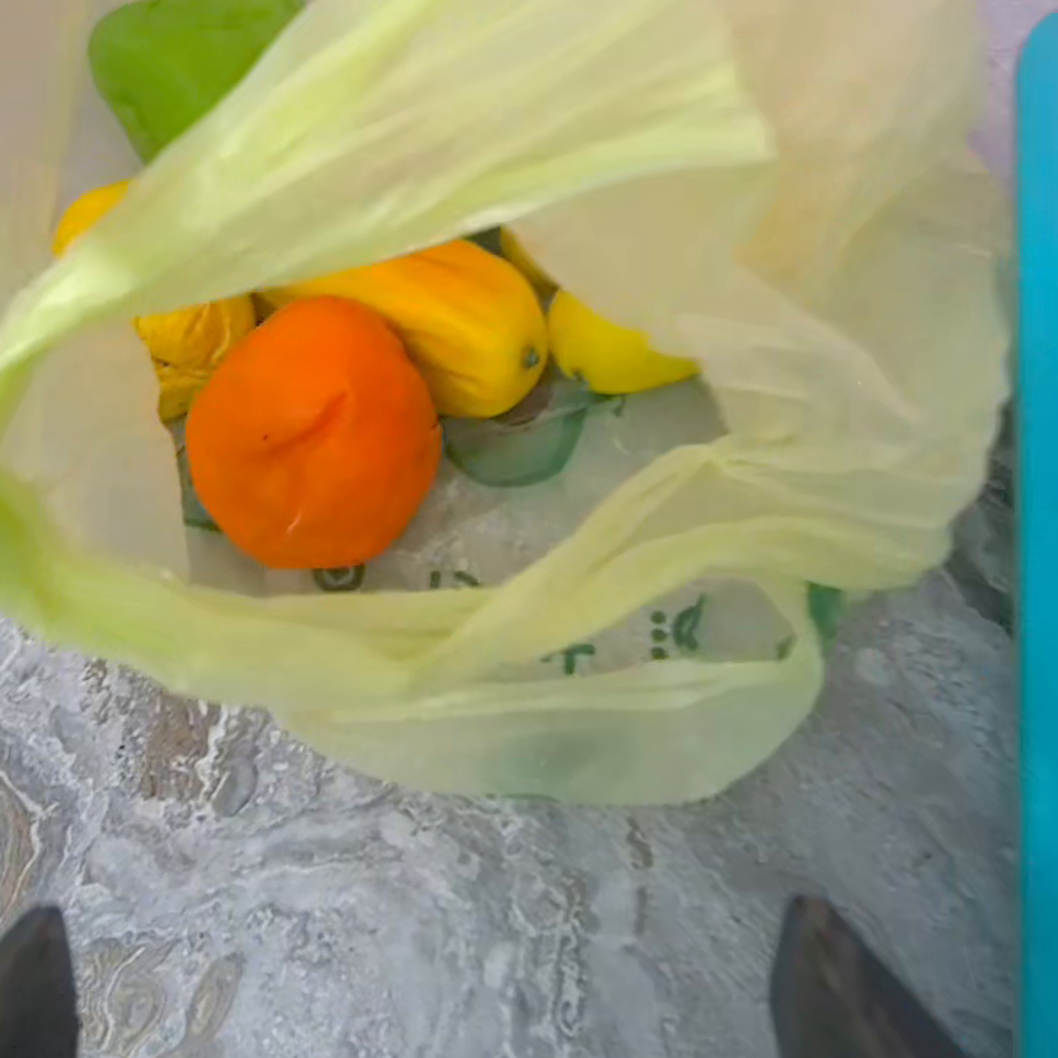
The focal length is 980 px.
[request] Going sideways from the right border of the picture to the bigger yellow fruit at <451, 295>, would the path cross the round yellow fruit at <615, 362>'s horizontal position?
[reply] yes
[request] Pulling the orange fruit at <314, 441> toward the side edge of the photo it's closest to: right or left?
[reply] left
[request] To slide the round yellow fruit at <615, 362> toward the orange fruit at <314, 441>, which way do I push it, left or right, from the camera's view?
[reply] left
